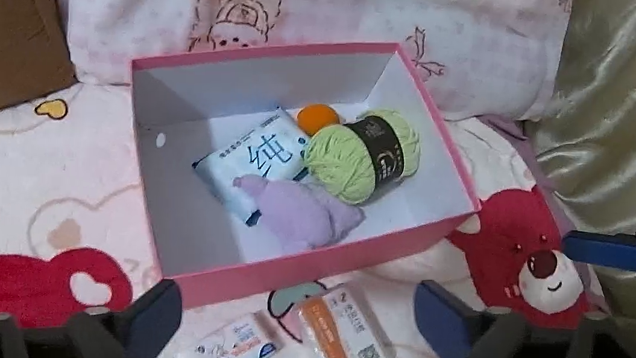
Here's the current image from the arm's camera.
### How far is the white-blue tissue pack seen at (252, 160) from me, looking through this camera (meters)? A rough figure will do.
0.46

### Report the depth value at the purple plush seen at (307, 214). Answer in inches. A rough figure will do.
16

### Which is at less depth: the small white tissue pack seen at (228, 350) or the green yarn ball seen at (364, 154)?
small white tissue pack

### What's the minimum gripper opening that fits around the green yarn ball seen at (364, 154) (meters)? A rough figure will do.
0.07

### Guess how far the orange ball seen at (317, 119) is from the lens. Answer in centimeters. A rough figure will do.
48

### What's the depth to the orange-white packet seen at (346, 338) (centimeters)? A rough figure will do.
38

